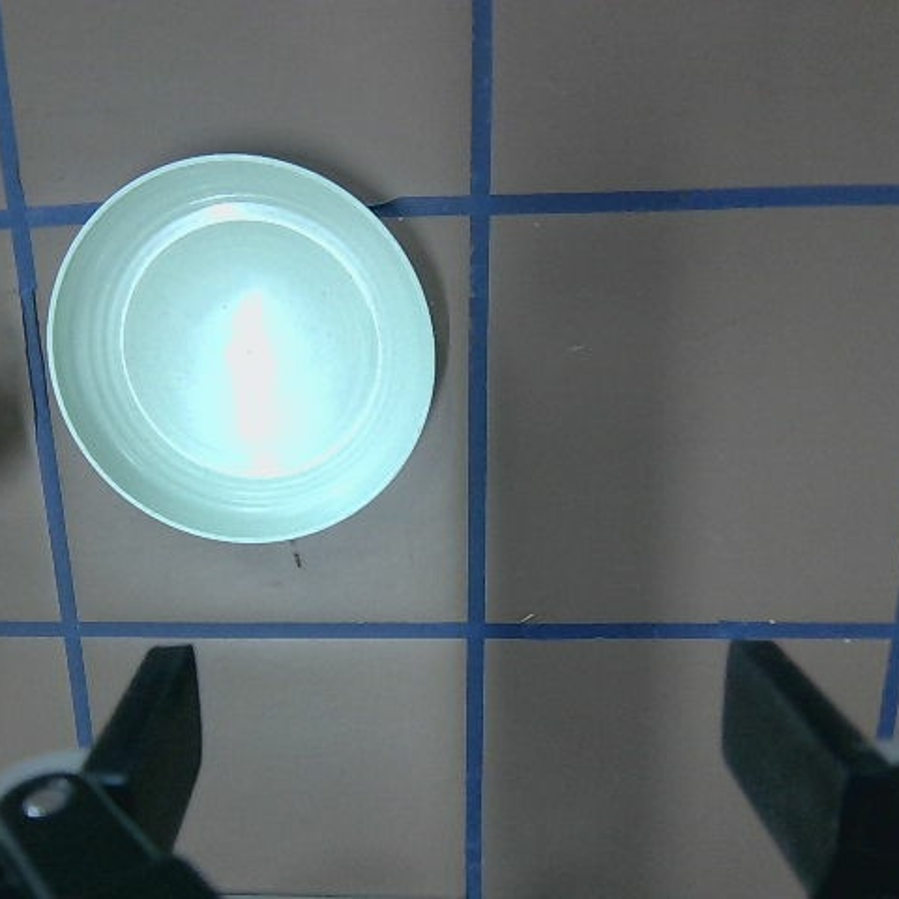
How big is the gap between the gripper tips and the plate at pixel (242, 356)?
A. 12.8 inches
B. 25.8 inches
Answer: A.
